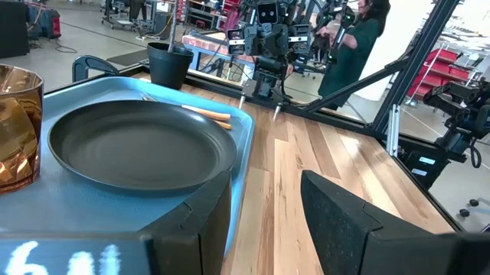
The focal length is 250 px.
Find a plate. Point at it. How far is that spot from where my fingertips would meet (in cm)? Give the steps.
Where the fingertips would meet: pixel (269, 182), depth ~ 11.0 cm
Plate: pixel (138, 145), depth ~ 39.2 cm
Forward = object depth - fingertip depth = 39.2 - 11.0 = 28.2 cm
Right of the fingertips ~ -18.2 cm
Down from the fingertips ~ -1.0 cm
Distance = sqrt(forward**2 + right**2 + down**2) = sqrt(28.2**2 + (-18.2)**2 + (-1.0)**2) = 33.6 cm
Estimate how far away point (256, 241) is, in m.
0.289
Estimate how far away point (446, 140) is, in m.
0.769
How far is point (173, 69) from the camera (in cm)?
63.0
